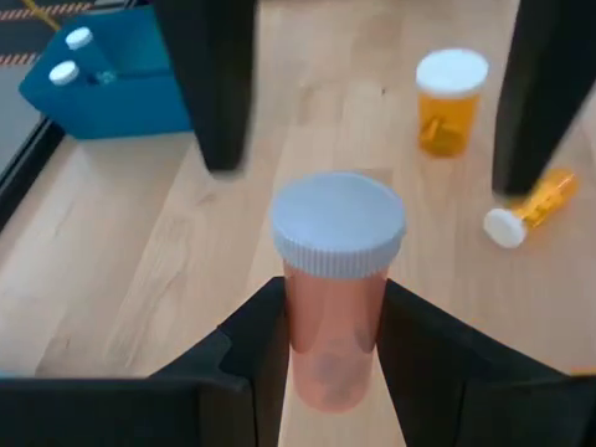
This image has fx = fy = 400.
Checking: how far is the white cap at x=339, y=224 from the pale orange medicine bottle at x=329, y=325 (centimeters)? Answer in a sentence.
The vector from the white cap at x=339, y=224 to the pale orange medicine bottle at x=329, y=325 has a length of 2.4 centimeters.

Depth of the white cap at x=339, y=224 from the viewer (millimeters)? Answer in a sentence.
The white cap at x=339, y=224 has a depth from the camera of 76 millimeters.

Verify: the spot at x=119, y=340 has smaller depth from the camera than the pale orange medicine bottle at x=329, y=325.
no

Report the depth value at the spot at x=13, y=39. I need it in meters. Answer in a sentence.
From where the picture was taken, the spot at x=13, y=39 is about 2.513 meters away.

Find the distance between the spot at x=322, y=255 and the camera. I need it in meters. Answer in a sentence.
The camera is separated from the spot at x=322, y=255 by 0.071 meters.

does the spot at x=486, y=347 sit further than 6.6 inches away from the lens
no

